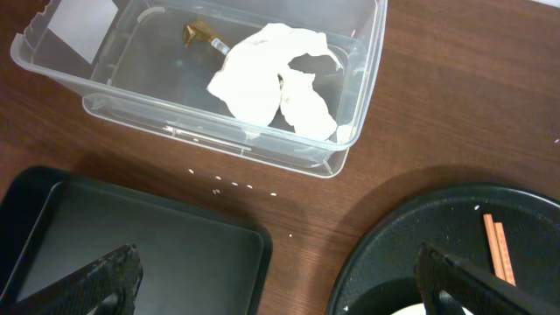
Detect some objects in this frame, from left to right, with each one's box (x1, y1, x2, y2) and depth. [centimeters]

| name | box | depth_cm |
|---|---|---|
| black rectangular tray | [0, 167, 272, 315] | 31.4 |
| clear plastic container | [11, 0, 387, 178] | 36.8 |
| crumpled white tissue | [207, 24, 341, 140] | 31.8 |
| black round tray | [326, 184, 560, 315] | 30.6 |
| orange stick | [483, 214, 505, 280] | 32.0 |
| orange stick | [494, 222, 515, 286] | 31.2 |

